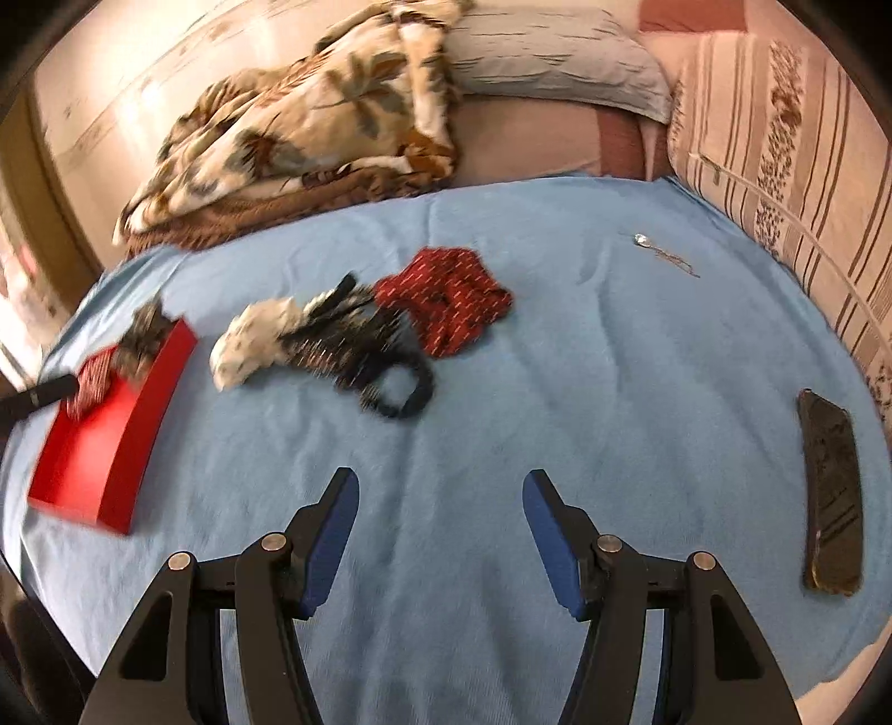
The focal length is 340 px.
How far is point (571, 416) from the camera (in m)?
0.197
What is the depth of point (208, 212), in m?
0.478
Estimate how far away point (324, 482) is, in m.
0.194
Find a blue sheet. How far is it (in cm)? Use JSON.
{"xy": [642, 381], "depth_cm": 20.4}
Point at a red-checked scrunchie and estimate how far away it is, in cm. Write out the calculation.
Pixel: (450, 298)
Edges: (411, 261), (477, 337)
Apparent size = sqrt((477 - 411)^2 + (337 - 261)^2) = 101 px
Actual size: about 7.4 cm
Depth = focal length * actual size / apparent size = 340 * 7.4 / 101 = 24.9 cm
